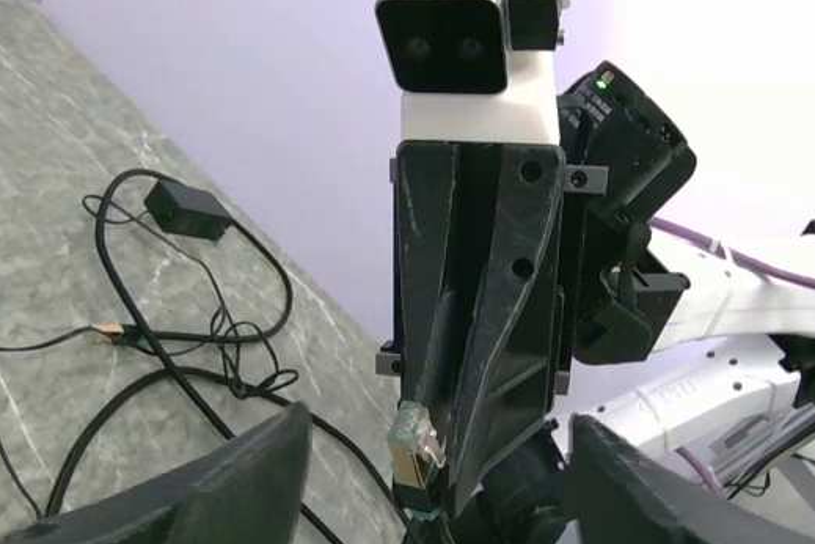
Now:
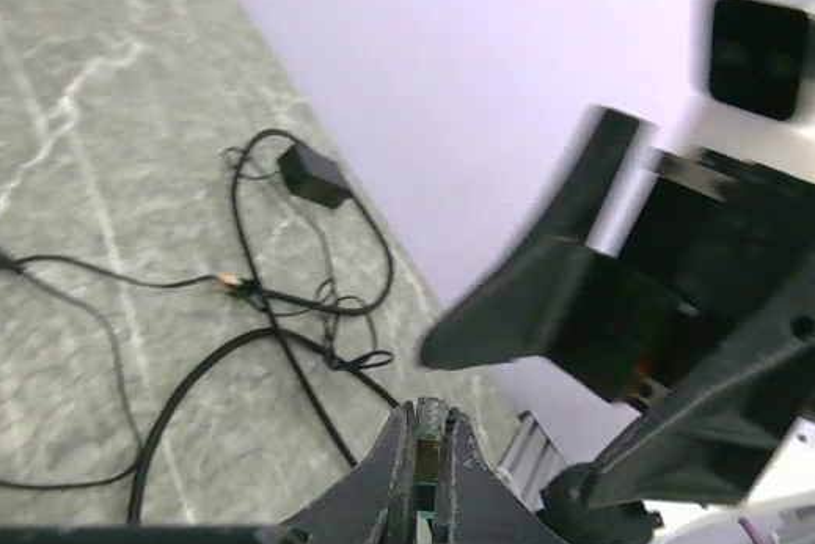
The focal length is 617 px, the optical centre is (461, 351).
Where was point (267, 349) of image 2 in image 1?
[167, 391]
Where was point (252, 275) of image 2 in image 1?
[135, 320]
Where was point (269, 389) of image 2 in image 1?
[175, 430]
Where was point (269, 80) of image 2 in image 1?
[123, 122]
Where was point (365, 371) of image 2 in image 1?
[277, 393]
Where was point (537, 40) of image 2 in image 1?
hidden
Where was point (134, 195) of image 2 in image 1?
out of view
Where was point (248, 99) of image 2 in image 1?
[103, 144]
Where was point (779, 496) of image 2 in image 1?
[694, 426]
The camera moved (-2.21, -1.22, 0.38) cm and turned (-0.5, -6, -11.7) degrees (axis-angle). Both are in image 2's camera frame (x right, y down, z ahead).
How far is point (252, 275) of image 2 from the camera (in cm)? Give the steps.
Same point in image 1: (135, 320)
Lens distortion: small
With the camera's turn undone = (135, 320) rotated by (0.5, 6, 11.7) degrees = (226, 260)
Disparity in x = 226 - 252 = -26 px
Pixels from centre = 226 - 461 = -235 px
Depth = (focal length * move right - pixels from centre * move ahead) / disparity = (617 * (-2.21) - (-235) * 0.38) / (-26) = (-1363.57 - (-89.3)) / (-26) = -1274.27 / (-26) = 49.0 cm
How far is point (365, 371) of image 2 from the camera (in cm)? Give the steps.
Same point in image 1: (277, 393)
Lens distortion: small
With the camera's turn undone = (277, 393) rotated by (0.5, 6, 11.7) degrees = (341, 356)
Disparity in x = 341 - 365 = -24 px
Pixels from centre = 341 - 461 = -120 px
Depth = (focal length * move right - pixels from centre * move ahead) / disparity = (617 * (-2.21) - (-120) * 0.38) / (-24) = (-1363.57 - (-45.6)) / (-24) = -1317.97 / (-24) = 54.9 cm
